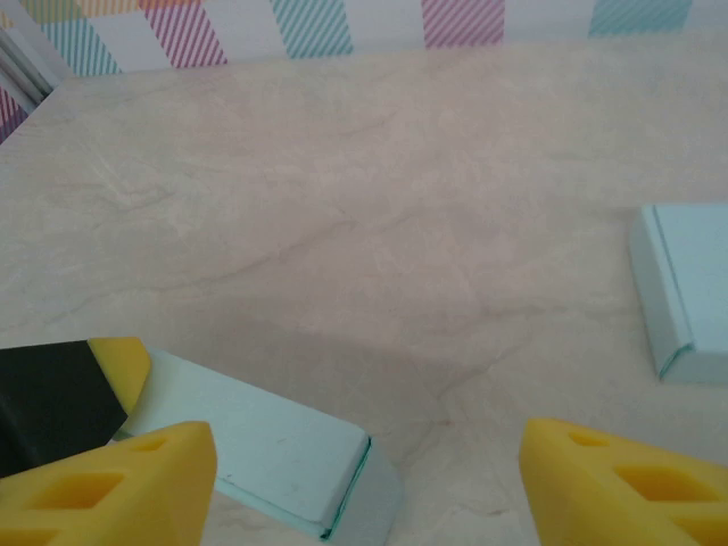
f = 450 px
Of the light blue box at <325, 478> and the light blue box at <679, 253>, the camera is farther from the light blue box at <679, 253>.
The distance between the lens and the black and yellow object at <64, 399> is 164 mm.
